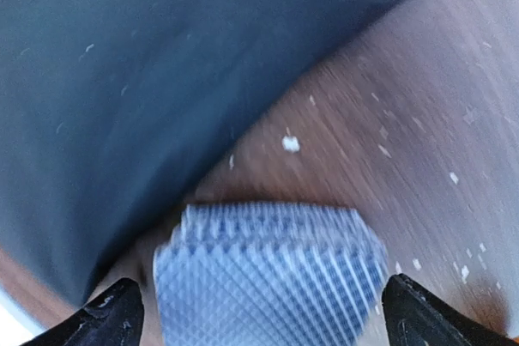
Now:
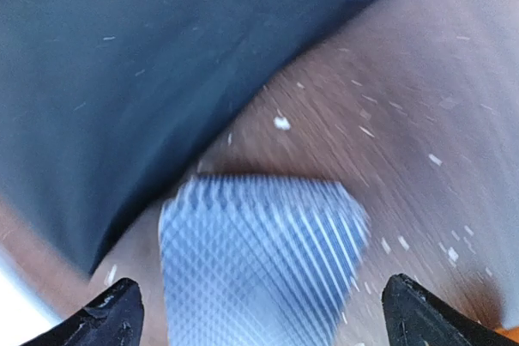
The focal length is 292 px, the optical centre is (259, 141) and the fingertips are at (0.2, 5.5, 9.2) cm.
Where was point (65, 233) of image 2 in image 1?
[52, 264]
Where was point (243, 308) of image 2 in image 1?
[248, 344]
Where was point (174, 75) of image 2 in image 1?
[166, 92]
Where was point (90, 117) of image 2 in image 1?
[71, 140]
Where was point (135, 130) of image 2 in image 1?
[122, 158]
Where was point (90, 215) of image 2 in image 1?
[77, 247]
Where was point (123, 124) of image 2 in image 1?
[109, 150]
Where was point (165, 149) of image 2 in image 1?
[157, 181]
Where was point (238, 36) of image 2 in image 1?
[240, 46]
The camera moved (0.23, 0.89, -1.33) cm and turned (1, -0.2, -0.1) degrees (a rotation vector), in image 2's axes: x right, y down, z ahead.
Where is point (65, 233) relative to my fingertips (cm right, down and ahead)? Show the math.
Match in image 1: (52, 264)
Lens distortion: too large to triangulate
Depth ≈ 8.9 cm
Right of the camera ≈ -7.2 cm
Down from the camera ≈ 3.4 cm
Offset = (right, down, depth) - fingertips = (-7.2, 3.4, 8.9) - (0.2, 5.5, 9.2) = (-7.4, -2.1, -0.3) cm
If I closed now, would that point be between the fingertips? no
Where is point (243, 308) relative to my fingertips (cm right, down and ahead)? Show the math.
Match in image 1: (248, 344)
Lens distortion: too large to triangulate
Depth ≈ 8.2 cm
Right of the camera ≈ -0.5 cm
Down from the camera ≈ 5.3 cm
Offset = (right, down, depth) - fingertips = (-0.5, 5.3, 8.2) - (0.2, 5.5, 9.2) = (-0.7, -0.2, -1.0) cm
If I closed now, would that point be between the fingertips? yes
